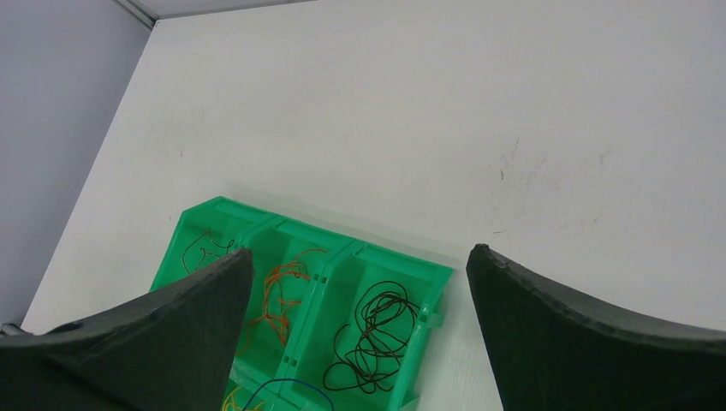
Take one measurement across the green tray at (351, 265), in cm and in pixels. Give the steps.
Actual size ≈ 17.5 cm
Opposite edges: (274, 378), (321, 228)
Apparent size = √((321 - 274)² + (378 - 228)²) = 157 px
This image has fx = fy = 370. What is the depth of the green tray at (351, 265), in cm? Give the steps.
Distance from the camera = focal length · actual size / apparent size = 370 · 17.5 / 157 = 41.2 cm
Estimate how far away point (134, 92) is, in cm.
78.9
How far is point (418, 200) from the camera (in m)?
0.461
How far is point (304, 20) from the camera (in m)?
0.642
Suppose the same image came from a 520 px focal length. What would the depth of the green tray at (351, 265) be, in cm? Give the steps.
Distance from the camera = focal length · actual size / apparent size = 520 · 17.5 / 157 = 58.0 cm
